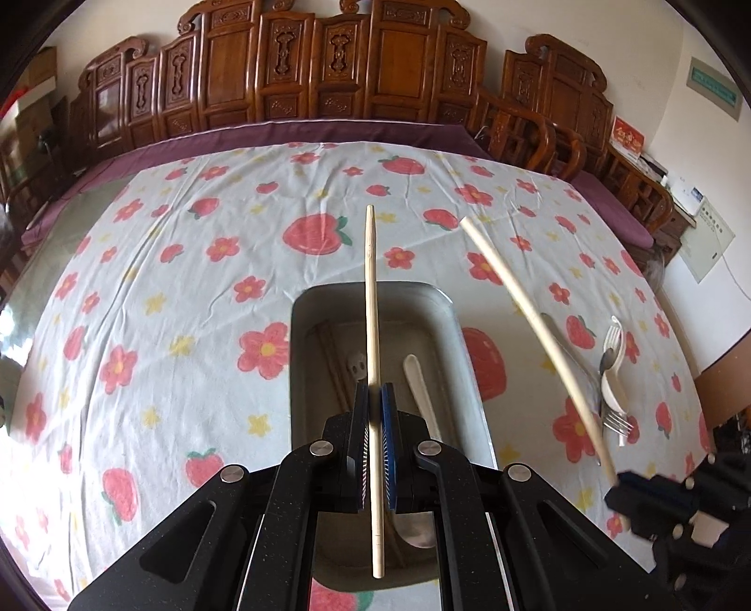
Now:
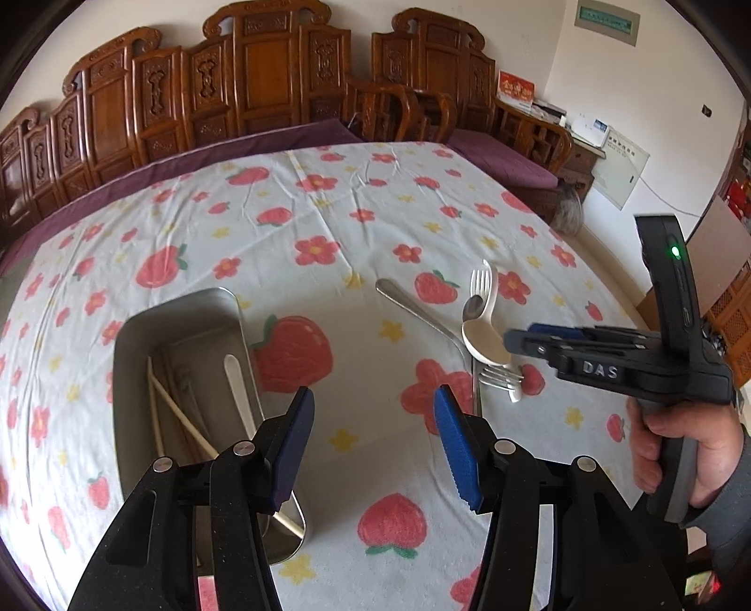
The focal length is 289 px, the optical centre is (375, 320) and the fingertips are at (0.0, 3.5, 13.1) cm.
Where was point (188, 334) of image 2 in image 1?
[359, 318]
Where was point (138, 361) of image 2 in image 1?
[299, 335]
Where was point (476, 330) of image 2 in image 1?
[609, 379]
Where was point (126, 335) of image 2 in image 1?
[303, 304]
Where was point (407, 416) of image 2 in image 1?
[555, 442]
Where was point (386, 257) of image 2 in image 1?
[544, 292]
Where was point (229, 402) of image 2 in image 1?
[410, 406]
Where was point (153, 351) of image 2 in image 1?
[312, 328]
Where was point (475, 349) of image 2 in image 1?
[613, 398]
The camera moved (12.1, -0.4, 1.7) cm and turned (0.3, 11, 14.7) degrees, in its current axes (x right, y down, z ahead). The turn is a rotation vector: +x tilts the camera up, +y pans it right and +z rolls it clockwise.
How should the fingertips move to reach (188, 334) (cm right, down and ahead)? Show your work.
In image 1: (359, 318)
Lens distortion: too large to triangulate
Estimated depth ≈ 23.3 cm
Right of the camera ≈ -17.7 cm
Down from the camera ≈ 1.4 cm
From the fingertips = (right, down, depth) - fingertips = (-17.7, 1.4, 23.3) - (0.0, 3.5, 13.1) = (-17.7, -2.1, 10.2) cm
Is that point where the fingertips would close? no
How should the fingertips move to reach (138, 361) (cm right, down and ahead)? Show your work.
In image 1: (299, 335)
Lens distortion: too large to triangulate
Estimated depth ≈ 19.4 cm
Right of the camera ≈ -21.4 cm
Down from the camera ≈ 3.7 cm
From the fingertips = (right, down, depth) - fingertips = (-21.4, 3.7, 19.4) - (0.0, 3.5, 13.1) = (-21.4, 0.2, 6.3) cm
Is that point where the fingertips would close? no
